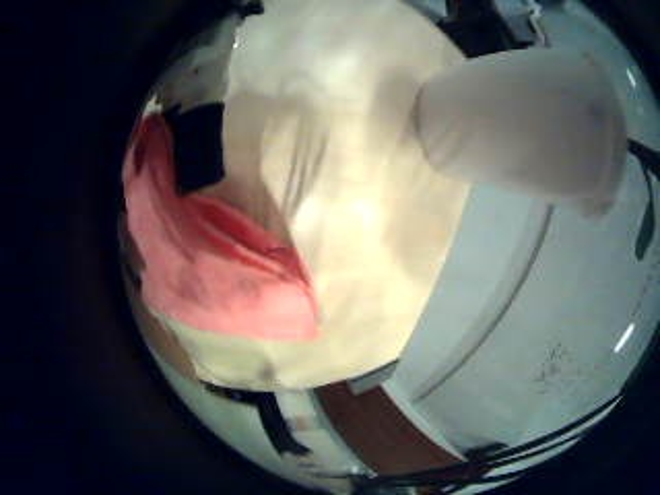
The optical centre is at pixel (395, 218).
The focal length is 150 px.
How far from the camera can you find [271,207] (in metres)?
0.114

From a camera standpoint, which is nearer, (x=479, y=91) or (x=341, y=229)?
(x=479, y=91)

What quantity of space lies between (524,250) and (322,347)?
73.0 cm

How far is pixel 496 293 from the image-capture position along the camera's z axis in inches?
22.93

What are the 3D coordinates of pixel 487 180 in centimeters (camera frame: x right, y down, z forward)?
(10.3, -4.2, 15.6)

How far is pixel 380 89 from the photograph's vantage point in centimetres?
13.4

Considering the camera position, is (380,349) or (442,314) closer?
(380,349)

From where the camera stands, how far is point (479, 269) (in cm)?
65.5

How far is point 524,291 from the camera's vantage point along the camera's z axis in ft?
1.580

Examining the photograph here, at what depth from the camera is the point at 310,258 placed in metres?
0.151

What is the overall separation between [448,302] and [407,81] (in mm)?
918

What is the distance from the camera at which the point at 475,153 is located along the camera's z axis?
0.441 ft

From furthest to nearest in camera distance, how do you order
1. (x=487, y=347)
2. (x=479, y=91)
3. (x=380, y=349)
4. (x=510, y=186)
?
(x=487, y=347), (x=380, y=349), (x=510, y=186), (x=479, y=91)

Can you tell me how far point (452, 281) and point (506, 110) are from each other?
0.816m

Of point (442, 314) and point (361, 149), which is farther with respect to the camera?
point (442, 314)

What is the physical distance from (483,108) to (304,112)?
0.504ft

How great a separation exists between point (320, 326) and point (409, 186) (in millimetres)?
241

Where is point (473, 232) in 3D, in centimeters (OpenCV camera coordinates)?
(36.9, 6.7, 69.0)

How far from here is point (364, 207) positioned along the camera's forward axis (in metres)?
0.170

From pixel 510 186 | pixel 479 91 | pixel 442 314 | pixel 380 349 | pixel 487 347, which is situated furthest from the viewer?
pixel 442 314

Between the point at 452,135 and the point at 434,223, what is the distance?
147mm

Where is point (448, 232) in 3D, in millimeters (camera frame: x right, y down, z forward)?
(102, 27, 290)

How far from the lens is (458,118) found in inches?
4.97
